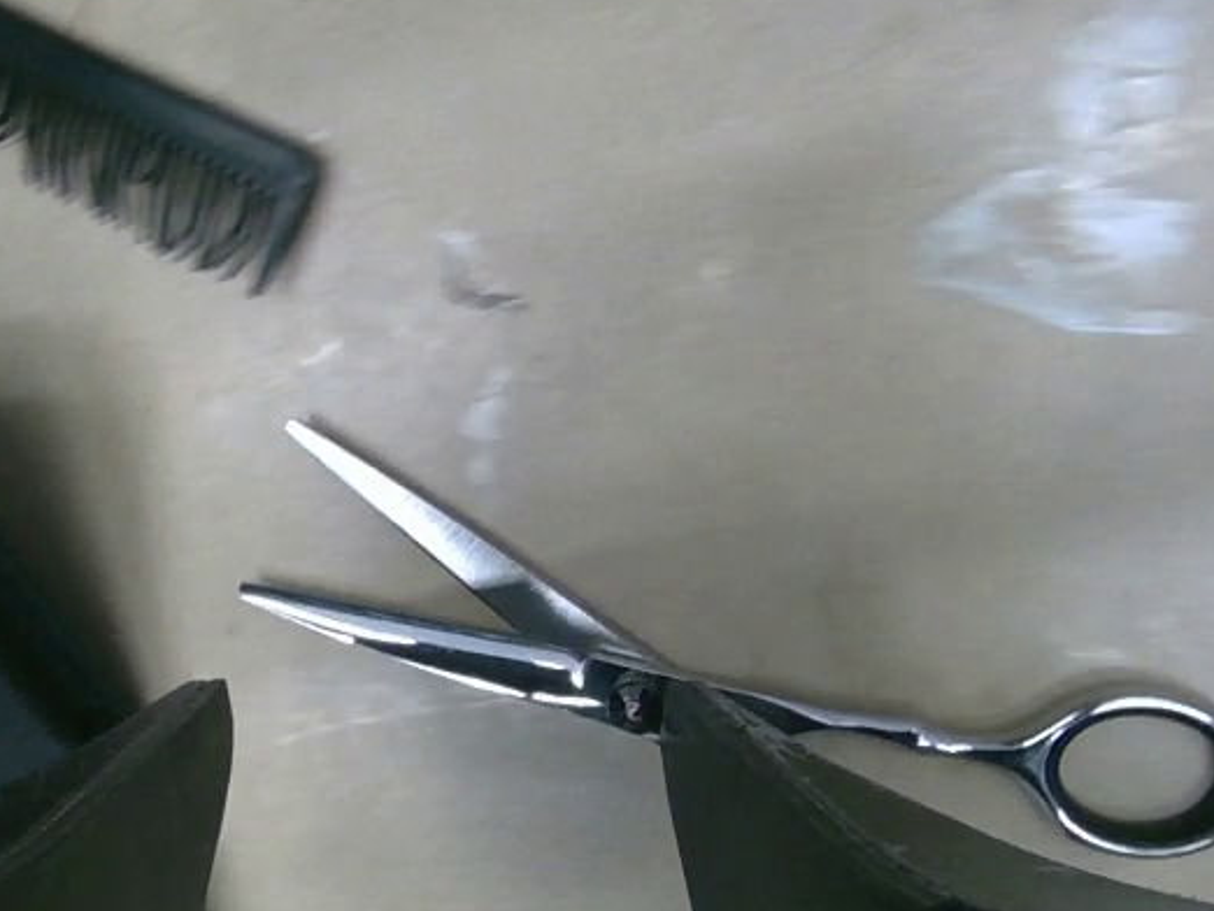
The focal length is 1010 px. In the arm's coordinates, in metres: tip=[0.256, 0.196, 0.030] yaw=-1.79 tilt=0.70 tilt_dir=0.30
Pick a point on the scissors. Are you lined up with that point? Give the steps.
Scissors: pixel (570, 663)
Where the gripper would land if lowered vertically: (495, 666)
Offset right in the picture: about 0.013 m
Offset up in the picture: about 0.003 m
Picture right, in the arm's axes = (cos(yaw), sin(yaw)) = (cos(-1.79), sin(-1.79)) = (-0.217, -0.976)
Picture up, in the arm's axes = (-sin(yaw), cos(yaw)) = (0.976, -0.217)
Move = offset right * picture right + offset up * picture up = 0.013 * (-0.217, -0.976) + 0.003 * (0.976, -0.217) = (0.000, -0.013) m
Target = tip + move = (0.256, 0.196) + (0.000, -0.013) = (0.256, 0.183) m
Distance to move = sqrt(0.000^2 + (-0.013)^2) = 0.013 m
Lined up (within 0.02 m)? 0.013 < 0.02, so yes
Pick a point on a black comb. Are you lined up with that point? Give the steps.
Black comb: pixel (180, 173)
Where the gripper would land if lowered vertically: (495, 666)
Offset right in the picture: about -0.054 m
Offset up in the picture: about 0.080 m
Picture right, in the arm's axes = (cos(yaw), sin(yaw)) = (cos(-1.79), sin(-1.79)) = (-0.217, -0.976)
Picture up, in the arm's axes = (-sin(yaw), cos(yaw)) = (0.976, -0.217)
Move = offset right * picture right + offset up * picture up = -0.054 * (-0.217, -0.976) + 0.080 * (0.976, -0.217) = (0.090, 0.035) m
Target = tip + move = (0.256, 0.196) + (0.090, 0.035) = (0.346, 0.231) m
Distance to move = sqrt(0.090^2 + 0.035^2) = 0.097 m
Lined up (within 0.02 m)? 0.097 >= 0.02, so no
